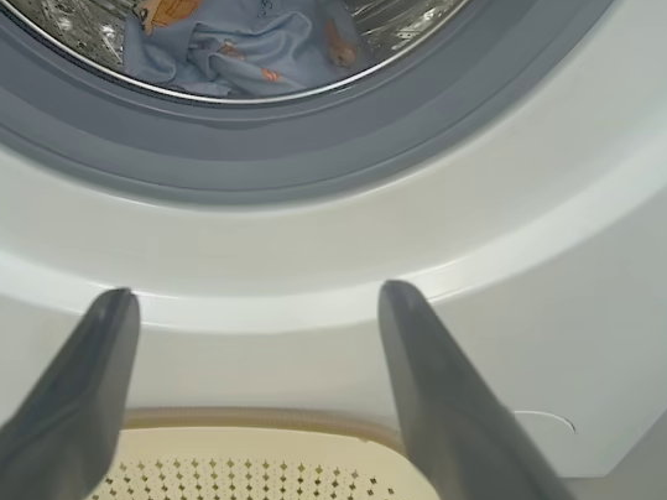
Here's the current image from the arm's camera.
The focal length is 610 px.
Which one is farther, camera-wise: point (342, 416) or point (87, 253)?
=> Point (342, 416).
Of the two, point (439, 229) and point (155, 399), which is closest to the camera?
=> Point (439, 229).
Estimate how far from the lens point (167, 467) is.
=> 395 mm.
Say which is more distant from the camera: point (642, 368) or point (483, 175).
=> Point (642, 368).
